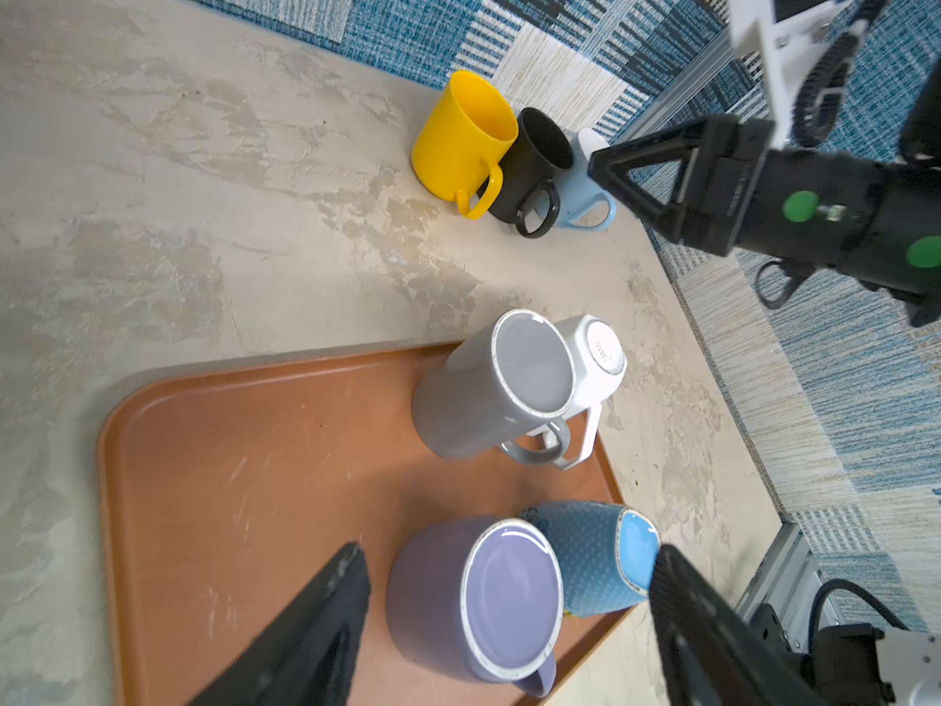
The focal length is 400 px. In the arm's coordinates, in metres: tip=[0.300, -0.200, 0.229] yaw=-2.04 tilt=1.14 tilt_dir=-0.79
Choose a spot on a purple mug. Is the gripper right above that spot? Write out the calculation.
Purple mug: at (474, 586)
Where the gripper would land: (308, 599)
Gap right in the image ~ 0.065 m
Gap up in the image ~ 0.004 m
Image right, in the arm's axes = (cos(yaw), sin(yaw)) = (cos(-2.04), sin(-2.04)) = (-0.452, -0.892)
Image up, in the arm's axes = (-sin(yaw), cos(yaw)) = (0.892, -0.452)
Move = gap right * image right + gap up * image up = 0.065 * (-0.452, -0.892) + 0.004 * (0.892, -0.452) = (-0.026, -0.060) m
New position = tip + move = (0.300, -0.200) + (-0.026, -0.060) = (0.274, -0.260) m
Distance to move = sqrt((-0.026)**2 + (-0.060)**2) = 0.065 m
Lined up (within 0.02 m)? 0.065 >= 0.02, so no
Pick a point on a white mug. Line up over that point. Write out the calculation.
White mug: at (596, 351)
Where the gripper would land: (308, 599)
Gap right in the image ~ 0.154 m
Gap up in the image ~ 0.160 m
Image right, in the arm's axes = (cos(yaw), sin(yaw)) = (cos(-2.04), sin(-2.04)) = (-0.452, -0.892)
Image up, in the arm's axes = (-sin(yaw), cos(yaw)) = (0.892, -0.452)
Move = gap right * image right + gap up * image up = 0.154 * (-0.452, -0.892) + 0.160 * (0.892, -0.452) = (0.073, -0.210) m
New position = tip + move = (0.300, -0.200) + (0.073, -0.210) = (0.373, -0.410) m
Distance to move = sqrt(0.073**2 + (-0.210)**2) = 0.222 m
Lined up already (within 0.02 m)? 0.222 >= 0.02, so no
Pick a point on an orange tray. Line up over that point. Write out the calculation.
Orange tray: at (255, 466)
Where the gripper would land: (308, 599)
Gap right in the image ~ -0.049 m
Gap up in the image ~ 0.066 m
Image right, in the arm's axes = (cos(yaw), sin(yaw)) = (cos(-2.04), sin(-2.04)) = (-0.452, -0.892)
Image up, in the arm's axes = (-sin(yaw), cos(yaw)) = (0.892, -0.452)
Move = gap right * image right + gap up * image up = -0.049 * (-0.452, -0.892) + 0.066 * (0.892, -0.452) = (0.081, 0.014) m
New position = tip + move = (0.300, -0.200) + (0.081, 0.014) = (0.381, -0.186) m
Distance to move = sqrt(0.081**2 + 0.014**2) = 0.082 m
Lined up already (within 0.02 m)? 0.082 >= 0.02, so no
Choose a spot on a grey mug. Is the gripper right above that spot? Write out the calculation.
Grey mug: at (502, 388)
Where the gripper would land: (308, 599)
Gap right in the image ~ 0.061 m
Gap up in the image ~ 0.101 m
Image right, in the arm's axes = (cos(yaw), sin(yaw)) = (cos(-2.04), sin(-2.04)) = (-0.452, -0.892)
Image up, in the arm's axes = (-sin(yaw), cos(yaw)) = (0.892, -0.452)
Move = gap right * image right + gap up * image up = 0.061 * (-0.452, -0.892) + 0.101 * (0.892, -0.452) = (0.063, -0.100) m
New position = tip + move = (0.300, -0.200) + (0.063, -0.100) = (0.363, -0.300) m
Distance to move = sqrt(0.063**2 + (-0.100)**2) = 0.118 m
Lined up (within 0.02 m)? 0.118 >= 0.02, so no
